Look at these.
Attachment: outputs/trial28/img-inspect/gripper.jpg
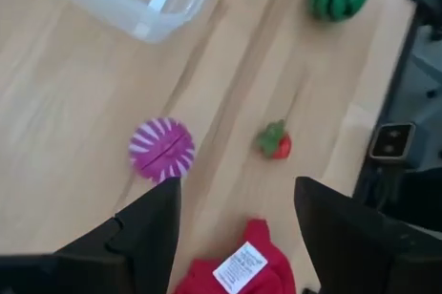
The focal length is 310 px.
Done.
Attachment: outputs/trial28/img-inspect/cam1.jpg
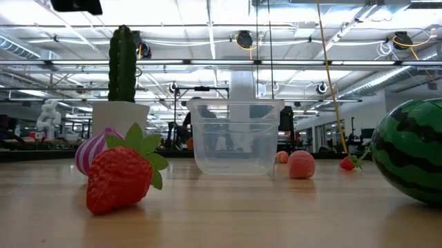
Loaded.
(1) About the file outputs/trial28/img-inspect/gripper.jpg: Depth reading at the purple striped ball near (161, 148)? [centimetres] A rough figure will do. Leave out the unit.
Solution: 25
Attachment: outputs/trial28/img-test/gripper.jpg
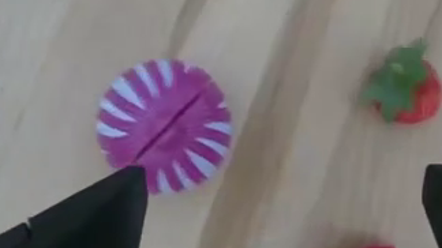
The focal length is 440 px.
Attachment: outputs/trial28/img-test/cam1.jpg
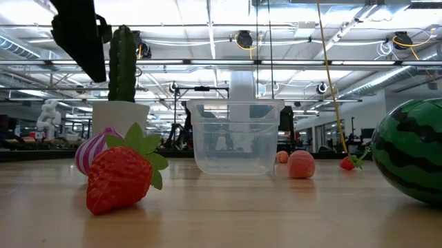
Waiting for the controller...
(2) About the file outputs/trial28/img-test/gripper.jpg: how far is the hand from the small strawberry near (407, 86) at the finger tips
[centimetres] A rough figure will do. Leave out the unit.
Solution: 11
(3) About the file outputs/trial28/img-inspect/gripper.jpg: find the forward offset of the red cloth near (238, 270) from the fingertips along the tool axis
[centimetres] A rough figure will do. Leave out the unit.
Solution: 11
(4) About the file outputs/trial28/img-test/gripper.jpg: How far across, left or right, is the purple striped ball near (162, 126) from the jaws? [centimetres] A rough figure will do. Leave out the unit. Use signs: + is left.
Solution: 4
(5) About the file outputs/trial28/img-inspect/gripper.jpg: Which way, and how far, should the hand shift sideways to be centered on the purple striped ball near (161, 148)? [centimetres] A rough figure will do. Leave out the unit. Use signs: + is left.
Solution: 5
